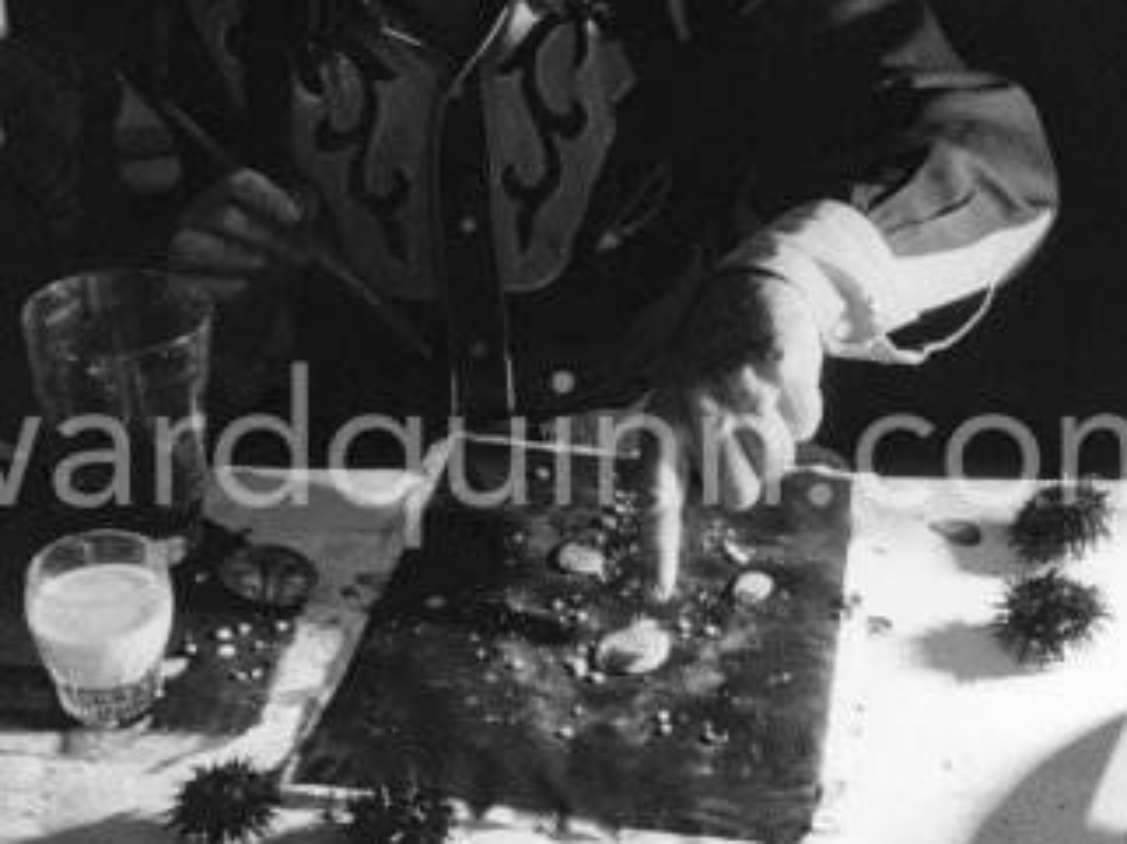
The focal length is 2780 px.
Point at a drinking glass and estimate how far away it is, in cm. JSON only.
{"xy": [127, 397], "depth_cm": 144.0}
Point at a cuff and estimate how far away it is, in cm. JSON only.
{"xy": [834, 278], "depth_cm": 144.4}
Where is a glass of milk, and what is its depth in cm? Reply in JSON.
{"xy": [99, 621], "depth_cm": 132.4}
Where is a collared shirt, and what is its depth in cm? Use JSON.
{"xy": [617, 124], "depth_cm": 168.0}
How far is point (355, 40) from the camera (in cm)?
168.6
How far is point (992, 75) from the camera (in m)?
1.57
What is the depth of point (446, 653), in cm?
134.2
